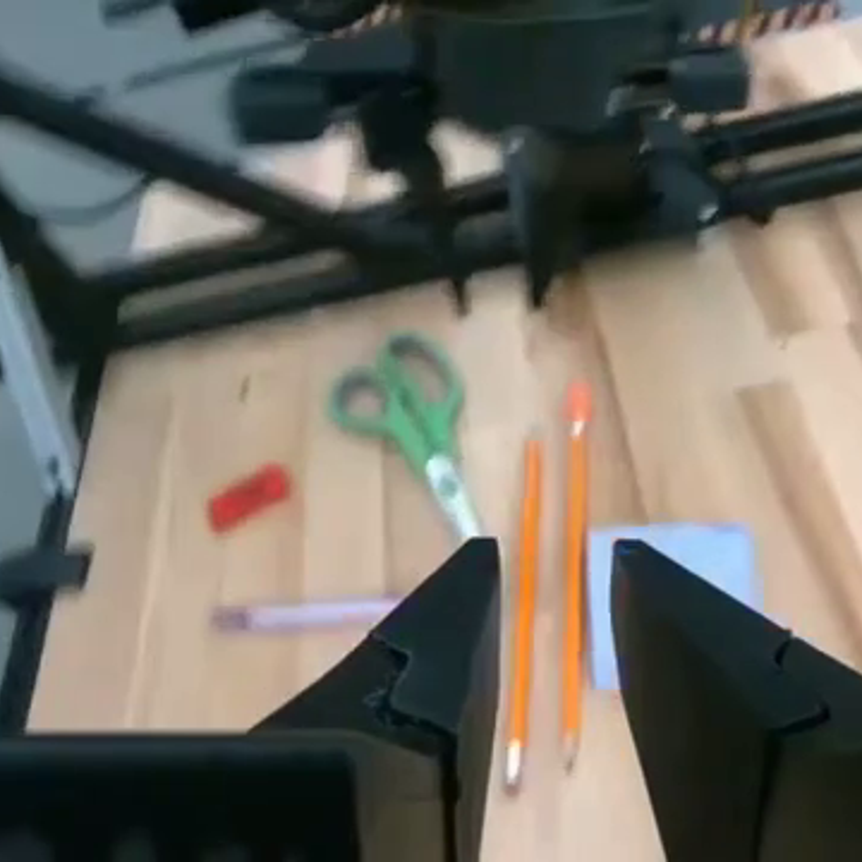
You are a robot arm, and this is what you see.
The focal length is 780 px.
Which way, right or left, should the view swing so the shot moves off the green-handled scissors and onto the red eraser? left
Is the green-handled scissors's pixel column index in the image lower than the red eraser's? no
